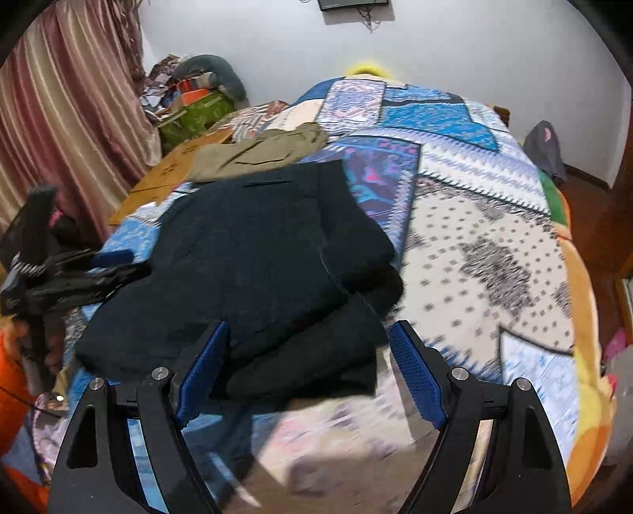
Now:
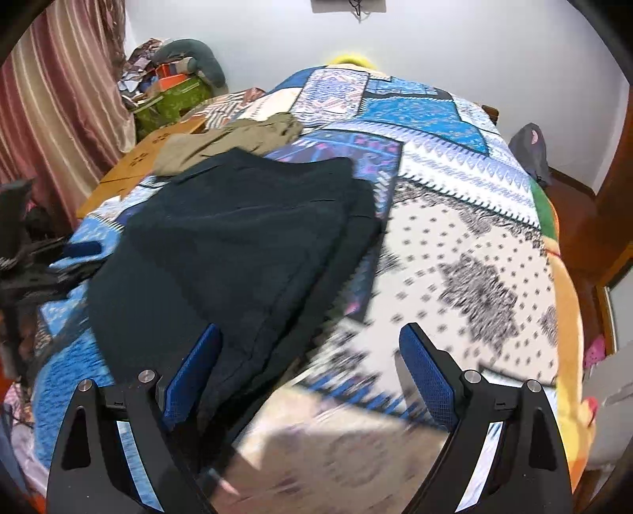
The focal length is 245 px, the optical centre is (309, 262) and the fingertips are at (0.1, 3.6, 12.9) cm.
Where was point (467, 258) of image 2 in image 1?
[483, 240]
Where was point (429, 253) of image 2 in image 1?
[449, 235]
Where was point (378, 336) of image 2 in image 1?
[409, 295]
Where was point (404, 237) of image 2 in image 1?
[427, 223]
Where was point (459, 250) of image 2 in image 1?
[476, 232]
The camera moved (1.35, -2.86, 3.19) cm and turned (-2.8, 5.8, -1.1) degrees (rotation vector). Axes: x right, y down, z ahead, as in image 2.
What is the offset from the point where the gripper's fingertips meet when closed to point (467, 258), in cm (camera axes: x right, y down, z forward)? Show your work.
In image 1: (483, 240)
Lens distortion: too large to triangulate
Estimated depth ≈ 20.7 cm
Right of the camera ≈ 15.7 cm
Down from the camera ≈ -0.4 cm
From the fingertips = (right, down, depth) - fingertips = (15.7, -0.4, 20.7) - (0.1, 3.6, 12.9) = (15.6, -4.0, 7.8) cm
Between the fingers? no
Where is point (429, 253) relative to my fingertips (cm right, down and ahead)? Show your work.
In image 1: (449, 235)
Lens distortion: too large to triangulate
Estimated depth ≈ 20.6 cm
Right of the camera ≈ 11.0 cm
Down from the camera ≈ -0.8 cm
From the fingertips = (right, down, depth) - fingertips = (11.0, -0.8, 20.6) - (0.1, 3.6, 12.9) = (10.9, -4.4, 7.7) cm
Between the fingers? no
